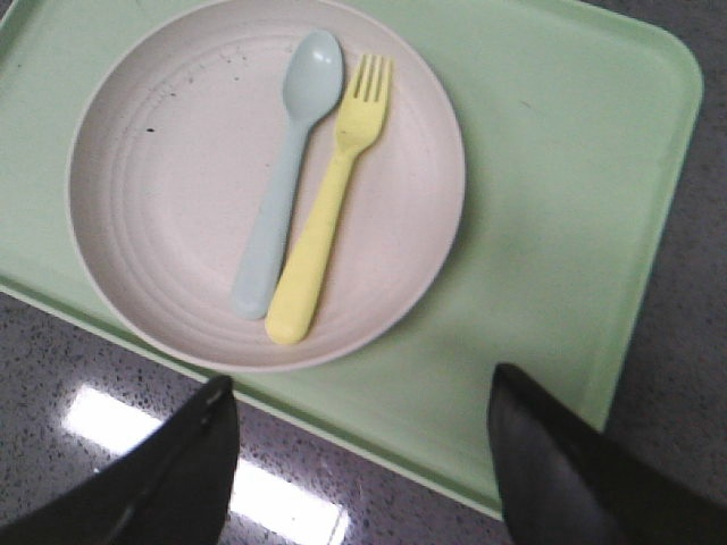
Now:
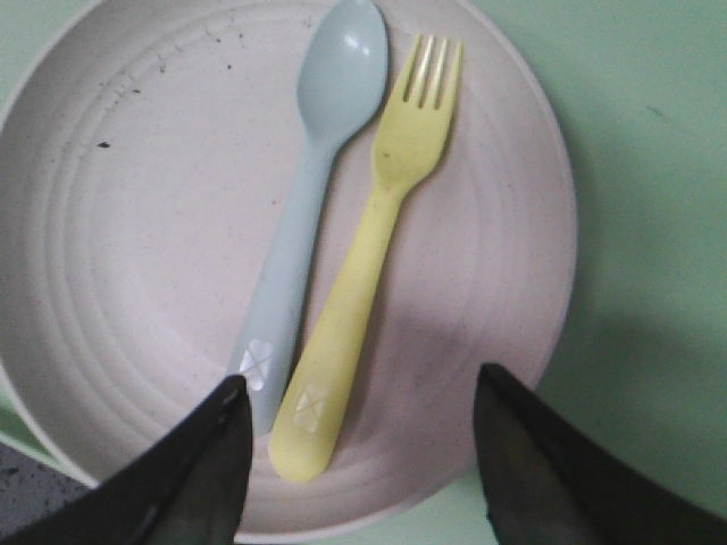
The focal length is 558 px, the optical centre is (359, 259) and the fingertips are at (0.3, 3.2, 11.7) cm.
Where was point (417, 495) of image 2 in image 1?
[365, 340]
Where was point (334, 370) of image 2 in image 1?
[310, 270]
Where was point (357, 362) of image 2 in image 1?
[325, 263]
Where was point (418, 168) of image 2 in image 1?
[365, 139]
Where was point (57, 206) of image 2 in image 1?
[119, 169]
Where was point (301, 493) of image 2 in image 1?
[287, 350]
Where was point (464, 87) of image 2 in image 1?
[394, 88]
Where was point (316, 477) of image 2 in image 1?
[297, 342]
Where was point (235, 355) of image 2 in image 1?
[241, 266]
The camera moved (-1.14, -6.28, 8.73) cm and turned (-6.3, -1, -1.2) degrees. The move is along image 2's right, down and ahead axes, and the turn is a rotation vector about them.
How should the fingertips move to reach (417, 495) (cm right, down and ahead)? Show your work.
In image 1: (365, 340)
Lens distortion: small
Without the rotation = (365, 340) rotated by (6.3, 1, 1.2) degrees = (374, 278)
Disparity in y = 278 − 495 = -217 px
Pixels from centre = 278 − 259 = 19 px
Depth = (focal length × move down − pixels from centre × move ahead) ÷ disparity = (558 × (-6.28) − 19 × 8.73) ÷ (-217) = (-3504.24 − 165.87) ÷ (-217) = -3670.11 ÷ (-217) = 16.9 cm
Right of the camera = (x − centre x) × depth ÷ focal length = (417 − 359) × 16.9 ÷ 558 = 1.8 cm
Down from the camera = (y − centre y) × depth ÷ focal length = (495 − 259) × 16.9 ÷ 558 = 7.1 cm
From the fingertips = (right, down, depth) − fingertips = (1.8, 7.1, 16.9) − (0.3, 3.2, 11.7) = (1.5, 3.9, 5.2) cm
Between the fingers? no
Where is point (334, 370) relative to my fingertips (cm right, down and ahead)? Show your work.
In image 1: (310, 270)
Lens distortion: small
Without the rotation = (310, 270) rotated by (6.3, 1, 1.2) degrees = (320, 208)
Disparity in y = 208 − 370 = -162 px
Pixels from centre = 208 − 259 = -51 px
Depth = (focal length × move down − pixels from centre × move ahead) ÷ disparity = (558 × (-6.28) − (-51) × 8.73) ÷ (-162) = (-3504.24 − (-445.23)) ÷ (-162) = -3059.01 ÷ (-162) = 18.9 cm
Right of the camera = (x − centre x) × depth ÷ focal length = (334 − 359) × 18.9 ÷ 558 = -0.8 cm
Down from the camera = (y − centre y) × depth ÷ focal length = (370 − 259) × 18.9 ÷ 558 = 3.8 cm
From the fingertips = (right, down, depth) − fingertips = (-0.8, 3.8, 18.9) − (0.3, 3.2, 11.7) = (-1.1, 0.6, 7.2) cm
Between the fingers? no
